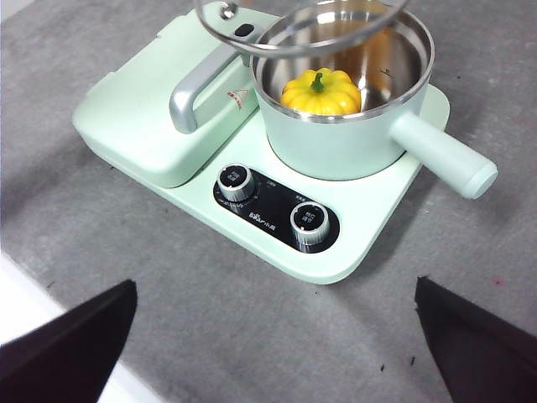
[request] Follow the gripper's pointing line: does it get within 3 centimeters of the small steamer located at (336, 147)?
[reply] Nope
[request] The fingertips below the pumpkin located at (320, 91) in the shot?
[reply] Yep
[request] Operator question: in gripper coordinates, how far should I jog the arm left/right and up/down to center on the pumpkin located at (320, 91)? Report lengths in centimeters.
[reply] Right 4.2 centimeters; up 3.8 centimeters
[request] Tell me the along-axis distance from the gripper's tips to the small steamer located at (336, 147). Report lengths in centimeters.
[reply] 20.7 centimeters
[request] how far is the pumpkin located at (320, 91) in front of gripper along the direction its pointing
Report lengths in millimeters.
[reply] 263 millimeters
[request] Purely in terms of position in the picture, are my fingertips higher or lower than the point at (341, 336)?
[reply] Higher
